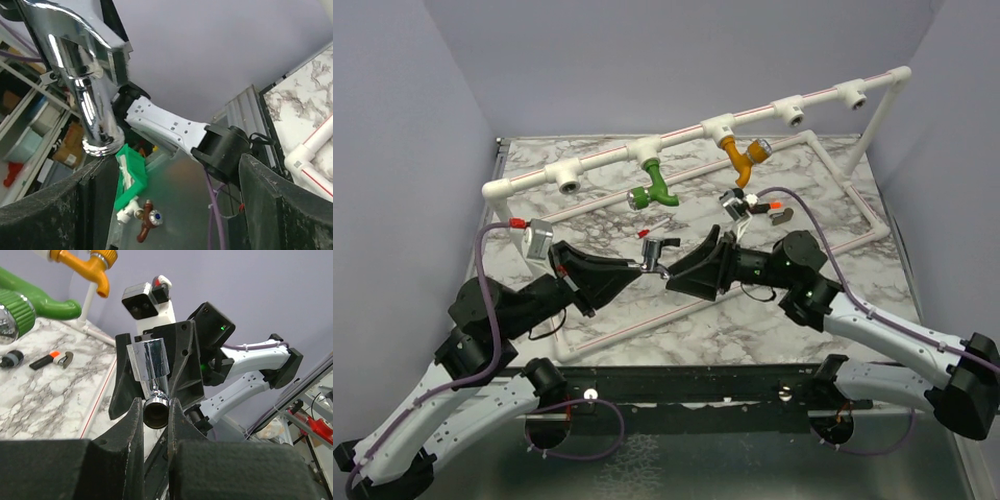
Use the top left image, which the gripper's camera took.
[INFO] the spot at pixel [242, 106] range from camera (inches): 28.0
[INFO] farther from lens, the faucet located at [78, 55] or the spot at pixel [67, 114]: spot at pixel [67, 114]
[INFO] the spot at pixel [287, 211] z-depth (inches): 2.9
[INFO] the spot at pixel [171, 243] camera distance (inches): 24.7
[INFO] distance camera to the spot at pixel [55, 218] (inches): 3.3
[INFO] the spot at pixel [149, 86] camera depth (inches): 30.2
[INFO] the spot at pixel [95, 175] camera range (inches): 4.6
